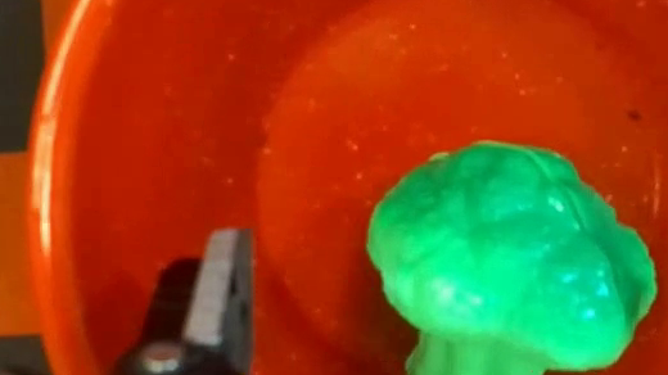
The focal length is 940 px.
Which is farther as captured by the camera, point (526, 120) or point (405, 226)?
point (526, 120)

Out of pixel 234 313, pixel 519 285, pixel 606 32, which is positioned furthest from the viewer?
pixel 606 32

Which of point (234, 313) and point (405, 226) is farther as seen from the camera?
point (405, 226)

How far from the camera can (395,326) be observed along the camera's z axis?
0.215 metres

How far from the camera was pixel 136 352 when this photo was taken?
11.7cm

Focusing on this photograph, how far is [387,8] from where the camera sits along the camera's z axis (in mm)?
208

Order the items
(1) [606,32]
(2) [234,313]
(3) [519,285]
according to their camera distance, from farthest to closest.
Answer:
(1) [606,32], (3) [519,285], (2) [234,313]

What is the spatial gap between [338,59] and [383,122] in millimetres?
17

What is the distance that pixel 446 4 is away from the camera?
0.683 feet

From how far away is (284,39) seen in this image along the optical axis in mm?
203

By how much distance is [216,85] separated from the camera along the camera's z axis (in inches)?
7.72

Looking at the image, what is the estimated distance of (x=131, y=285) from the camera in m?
0.181

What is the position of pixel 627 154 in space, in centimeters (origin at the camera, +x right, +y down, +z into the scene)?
(6.5, -0.7, 21.0)

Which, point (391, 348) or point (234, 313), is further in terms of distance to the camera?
point (391, 348)

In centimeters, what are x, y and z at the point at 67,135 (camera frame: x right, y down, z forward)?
(-4.6, -0.9, 16.4)

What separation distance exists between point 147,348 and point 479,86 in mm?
117

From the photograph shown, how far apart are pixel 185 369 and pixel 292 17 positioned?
105mm

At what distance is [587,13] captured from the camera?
20.5 cm

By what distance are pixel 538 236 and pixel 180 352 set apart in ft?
0.244

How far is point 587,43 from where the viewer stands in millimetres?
208

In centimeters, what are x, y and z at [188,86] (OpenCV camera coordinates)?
(-3.0, -2.1, 19.0)

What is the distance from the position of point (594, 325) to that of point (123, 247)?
0.289 feet

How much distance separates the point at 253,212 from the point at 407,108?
42mm
